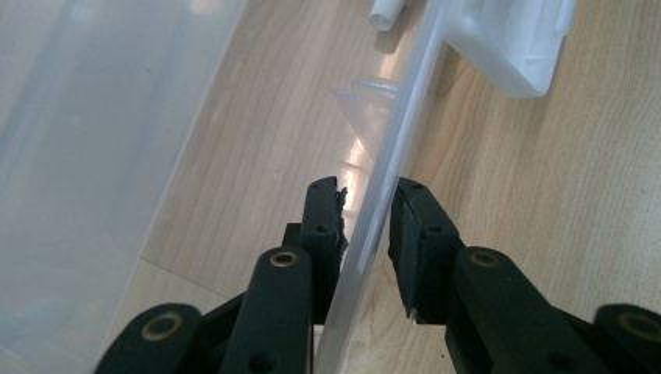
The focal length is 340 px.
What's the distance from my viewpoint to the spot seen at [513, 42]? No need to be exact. 11 cm
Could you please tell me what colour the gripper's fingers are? The gripper's fingers are black.
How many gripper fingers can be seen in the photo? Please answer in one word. Two
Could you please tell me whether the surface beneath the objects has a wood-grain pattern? Yes, it does.
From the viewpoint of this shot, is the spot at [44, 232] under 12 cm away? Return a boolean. false
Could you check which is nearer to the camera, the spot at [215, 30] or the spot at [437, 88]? the spot at [437, 88]
